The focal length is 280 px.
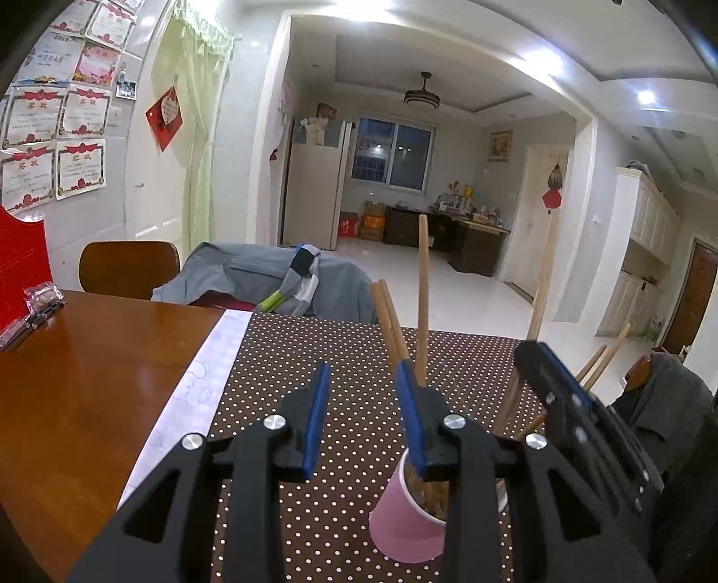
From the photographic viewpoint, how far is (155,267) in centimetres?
58.0

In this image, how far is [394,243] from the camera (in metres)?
4.295

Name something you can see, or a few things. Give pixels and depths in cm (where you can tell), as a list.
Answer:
- small packet [41, 296]
- brown polka-dot cloth [314, 354]: 41.1 cm
- held chopstick [543, 278]
- cup [399, 524]: 13.2 cm
- white paper strip [202, 386]: 30.2 cm
- wooden table [90, 381]

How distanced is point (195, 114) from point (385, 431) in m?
2.134

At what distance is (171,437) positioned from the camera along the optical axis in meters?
0.218

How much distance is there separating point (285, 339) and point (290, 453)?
37.9cm

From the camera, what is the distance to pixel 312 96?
3.467 metres

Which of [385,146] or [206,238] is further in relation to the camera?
[385,146]

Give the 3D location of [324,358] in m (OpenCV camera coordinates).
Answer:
(-0.056, 0.087, 0.407)

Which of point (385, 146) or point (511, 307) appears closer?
point (511, 307)

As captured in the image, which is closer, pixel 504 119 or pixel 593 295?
pixel 593 295

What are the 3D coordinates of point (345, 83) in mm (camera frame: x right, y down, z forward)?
(-248, -3432, 3378)

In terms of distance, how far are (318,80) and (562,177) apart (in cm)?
362.6

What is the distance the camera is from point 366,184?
4.290m

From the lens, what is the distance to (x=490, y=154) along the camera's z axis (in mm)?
3691

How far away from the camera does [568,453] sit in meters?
0.073

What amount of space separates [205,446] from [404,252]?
157.84 inches

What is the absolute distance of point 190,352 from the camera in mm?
354
